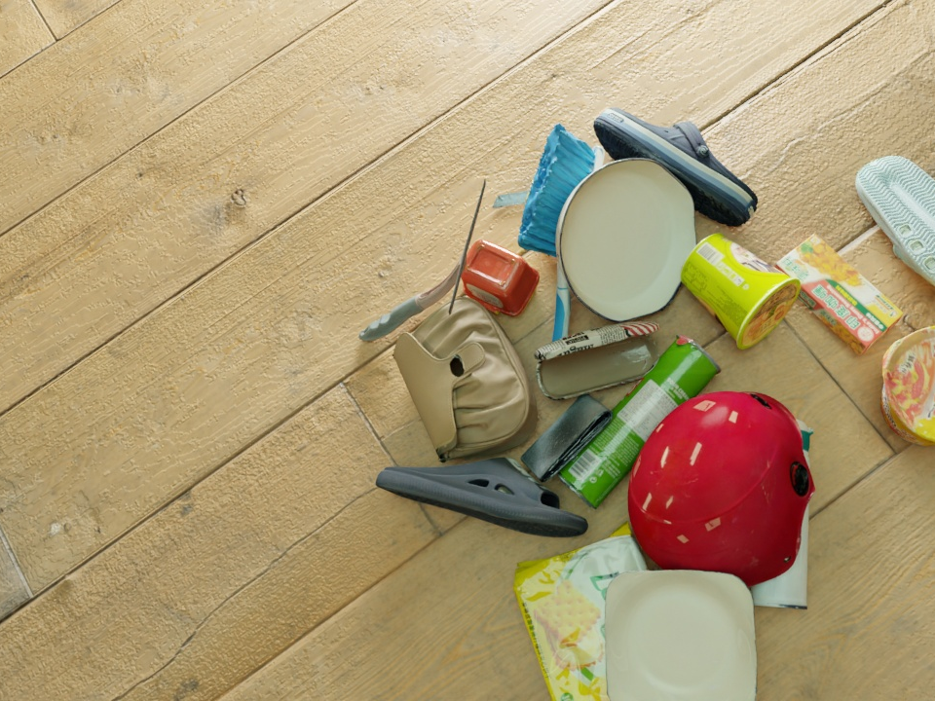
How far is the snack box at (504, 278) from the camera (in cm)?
117.2
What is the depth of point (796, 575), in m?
1.026
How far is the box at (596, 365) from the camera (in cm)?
111.5
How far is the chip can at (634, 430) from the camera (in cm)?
110.5
